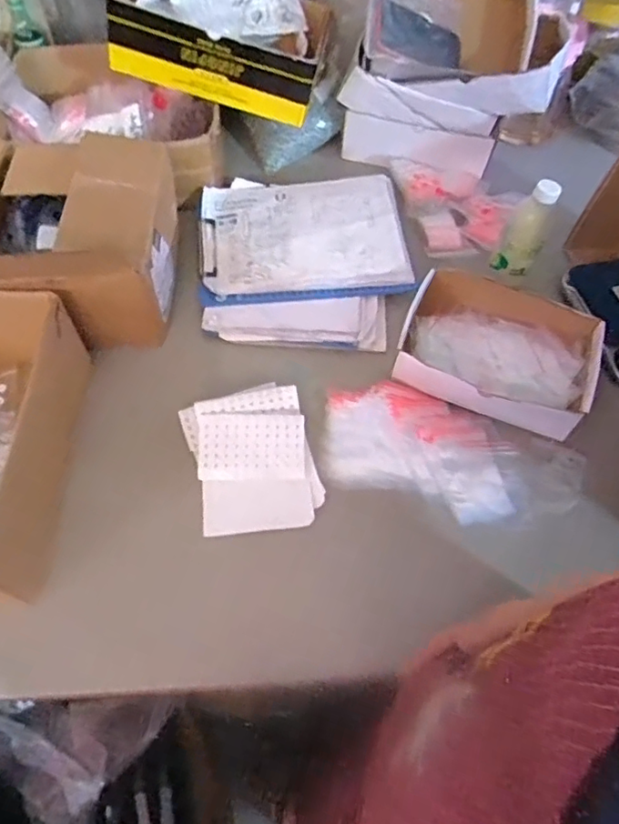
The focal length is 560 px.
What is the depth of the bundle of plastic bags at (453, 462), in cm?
67.6
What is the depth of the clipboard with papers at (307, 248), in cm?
83.4
